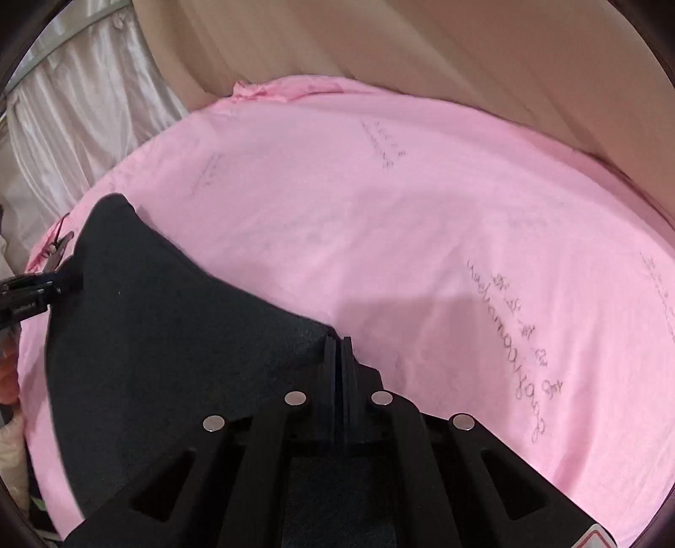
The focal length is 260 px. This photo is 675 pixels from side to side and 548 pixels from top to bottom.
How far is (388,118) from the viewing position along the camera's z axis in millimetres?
264

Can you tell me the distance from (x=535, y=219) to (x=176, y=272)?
0.875 ft

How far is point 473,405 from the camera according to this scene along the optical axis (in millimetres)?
102

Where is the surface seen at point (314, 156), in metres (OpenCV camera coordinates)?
(-0.027, -0.125, 0.236)

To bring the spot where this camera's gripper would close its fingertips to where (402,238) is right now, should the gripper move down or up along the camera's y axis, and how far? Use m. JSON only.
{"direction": "up", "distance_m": 0.064}

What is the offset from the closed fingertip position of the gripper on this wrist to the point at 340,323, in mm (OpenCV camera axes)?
(-2, -15, 6)

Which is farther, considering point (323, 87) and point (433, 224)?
point (323, 87)

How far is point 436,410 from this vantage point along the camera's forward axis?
0.104 meters

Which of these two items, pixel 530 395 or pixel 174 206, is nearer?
pixel 530 395

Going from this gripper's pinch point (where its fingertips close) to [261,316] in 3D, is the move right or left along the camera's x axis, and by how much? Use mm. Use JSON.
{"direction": "left", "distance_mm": 43}

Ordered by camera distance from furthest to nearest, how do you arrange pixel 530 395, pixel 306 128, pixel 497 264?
1. pixel 306 128
2. pixel 497 264
3. pixel 530 395

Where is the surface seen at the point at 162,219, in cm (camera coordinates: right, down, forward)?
(-19.0, -6.6, 22.2)

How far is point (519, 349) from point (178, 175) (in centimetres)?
38.9

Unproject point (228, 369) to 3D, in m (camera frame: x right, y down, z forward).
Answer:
(-0.055, 0.043, 0.114)

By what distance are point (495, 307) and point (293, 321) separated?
0.110 metres

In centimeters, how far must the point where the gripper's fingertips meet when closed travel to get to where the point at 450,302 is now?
6.3

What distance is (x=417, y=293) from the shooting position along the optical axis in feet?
0.456

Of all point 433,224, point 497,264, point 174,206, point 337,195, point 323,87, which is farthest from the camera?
point 323,87

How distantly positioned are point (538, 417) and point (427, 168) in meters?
0.203

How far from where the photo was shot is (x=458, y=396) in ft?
0.346

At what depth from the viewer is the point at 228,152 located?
0.280 meters

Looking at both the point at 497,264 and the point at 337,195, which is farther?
the point at 337,195

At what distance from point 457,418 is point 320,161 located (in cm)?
23.1

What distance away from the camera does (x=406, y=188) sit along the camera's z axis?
19.0 centimetres

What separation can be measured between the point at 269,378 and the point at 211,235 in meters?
0.137

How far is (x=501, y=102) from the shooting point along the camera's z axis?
18.3cm

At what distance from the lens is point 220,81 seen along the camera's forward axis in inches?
16.53
